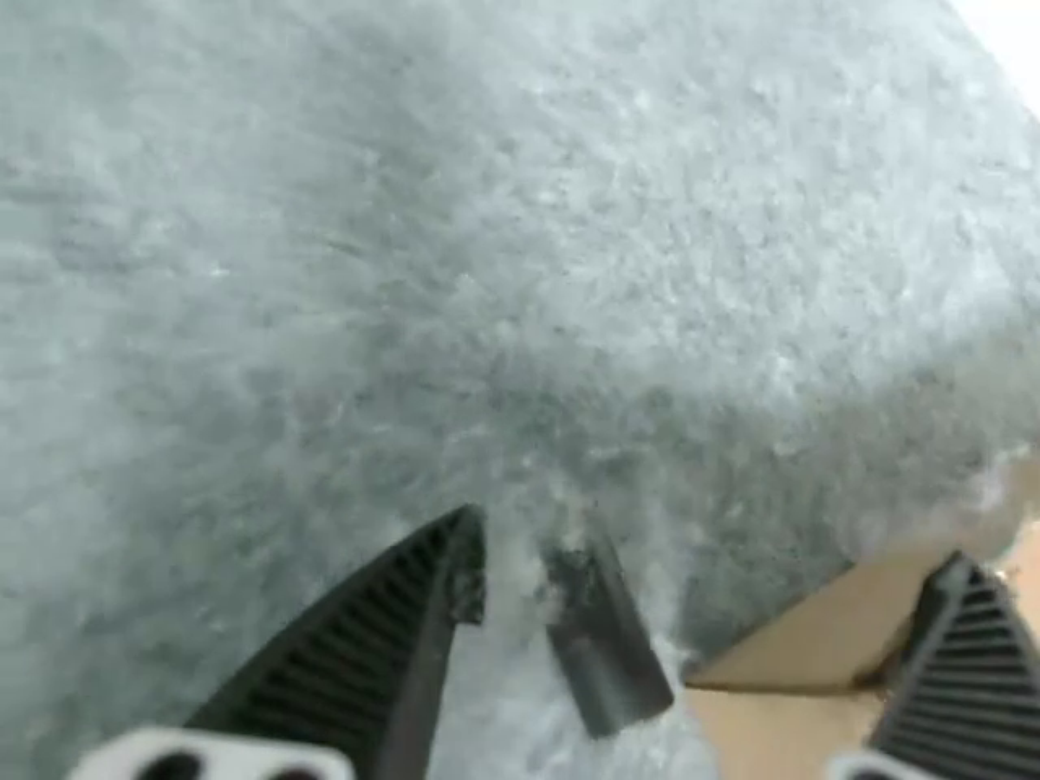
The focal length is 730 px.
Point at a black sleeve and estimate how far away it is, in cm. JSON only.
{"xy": [605, 649], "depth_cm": 13.5}
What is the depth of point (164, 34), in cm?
16.1
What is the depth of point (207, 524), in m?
0.131
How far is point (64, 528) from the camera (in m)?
0.124
